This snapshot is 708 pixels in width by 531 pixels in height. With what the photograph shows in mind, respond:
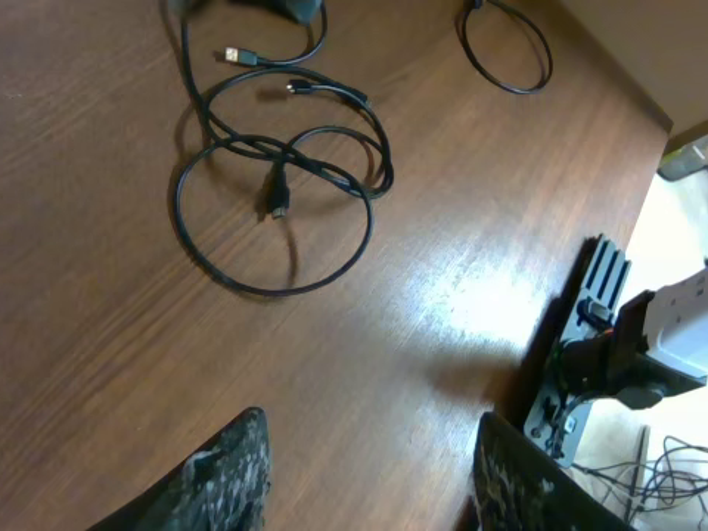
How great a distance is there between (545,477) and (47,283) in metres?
0.405

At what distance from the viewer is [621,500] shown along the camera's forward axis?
5.009 ft

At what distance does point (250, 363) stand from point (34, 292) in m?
0.170

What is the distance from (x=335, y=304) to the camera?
0.460 meters

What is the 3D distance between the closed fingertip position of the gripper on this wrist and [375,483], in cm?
36.6

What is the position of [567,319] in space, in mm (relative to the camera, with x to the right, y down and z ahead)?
(243, 61, 532)

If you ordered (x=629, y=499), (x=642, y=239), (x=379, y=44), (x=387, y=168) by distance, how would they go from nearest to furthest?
1. (x=387, y=168)
2. (x=379, y=44)
3. (x=629, y=499)
4. (x=642, y=239)

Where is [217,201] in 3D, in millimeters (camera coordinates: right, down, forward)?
(-124, -59, 446)

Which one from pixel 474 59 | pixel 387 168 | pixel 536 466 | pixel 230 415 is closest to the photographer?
pixel 536 466

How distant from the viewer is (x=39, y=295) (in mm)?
372

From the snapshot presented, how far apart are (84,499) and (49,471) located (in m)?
0.031

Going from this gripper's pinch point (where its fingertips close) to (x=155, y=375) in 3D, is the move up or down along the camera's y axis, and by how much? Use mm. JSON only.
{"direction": "down", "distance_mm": 53}

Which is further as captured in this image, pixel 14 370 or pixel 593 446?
pixel 593 446

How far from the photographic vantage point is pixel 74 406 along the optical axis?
1.180ft

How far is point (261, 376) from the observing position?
1.360 feet

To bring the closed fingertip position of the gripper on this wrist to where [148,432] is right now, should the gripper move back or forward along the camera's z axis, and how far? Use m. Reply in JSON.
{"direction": "forward", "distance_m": 0.277}

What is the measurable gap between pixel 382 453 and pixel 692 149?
2258mm

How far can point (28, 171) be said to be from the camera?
15.55 inches

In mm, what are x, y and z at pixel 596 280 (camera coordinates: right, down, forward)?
(300, 19, 574)

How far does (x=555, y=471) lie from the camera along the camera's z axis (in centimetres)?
6.7

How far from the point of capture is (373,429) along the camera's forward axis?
438 mm

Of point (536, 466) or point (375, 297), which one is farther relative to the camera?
point (375, 297)

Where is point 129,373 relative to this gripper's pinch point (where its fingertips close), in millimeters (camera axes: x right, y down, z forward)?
(-178, 50, 284)

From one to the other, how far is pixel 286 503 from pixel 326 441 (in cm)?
5.8

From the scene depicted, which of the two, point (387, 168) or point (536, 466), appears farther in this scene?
point (387, 168)

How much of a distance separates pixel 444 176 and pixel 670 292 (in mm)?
268

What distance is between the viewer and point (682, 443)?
1.700m
